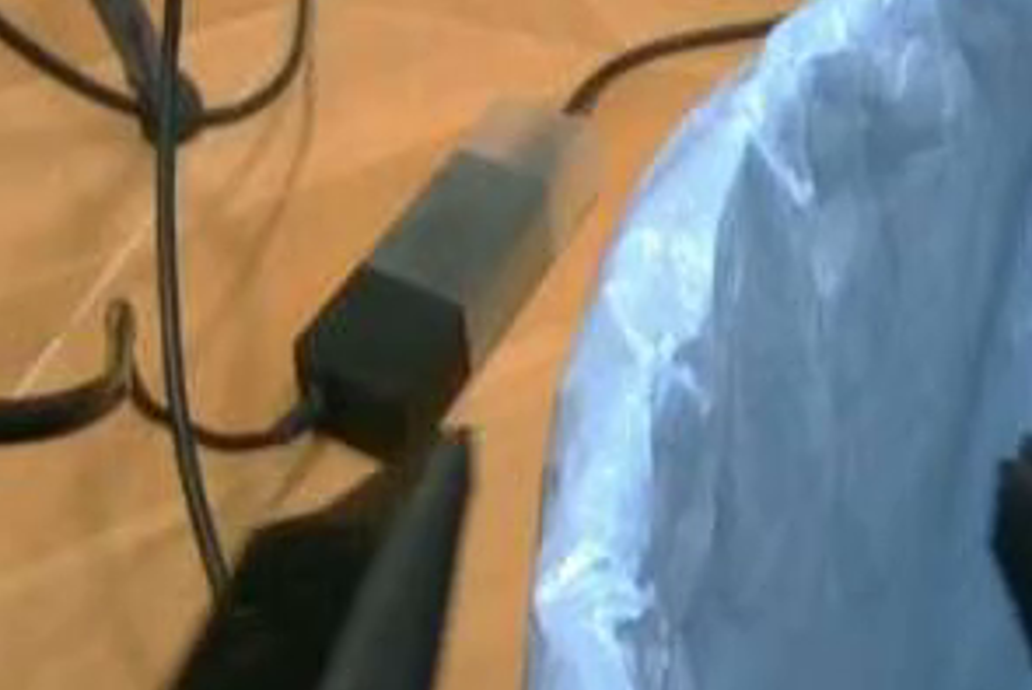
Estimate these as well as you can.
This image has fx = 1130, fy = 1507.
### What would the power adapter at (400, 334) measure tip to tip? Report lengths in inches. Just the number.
6.6

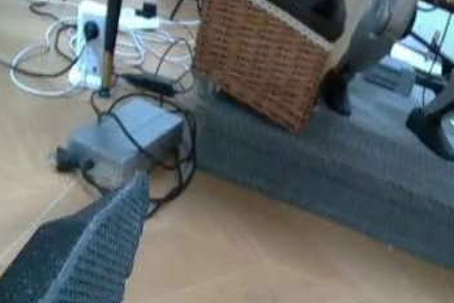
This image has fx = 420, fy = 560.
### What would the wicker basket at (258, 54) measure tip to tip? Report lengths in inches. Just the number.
11.2

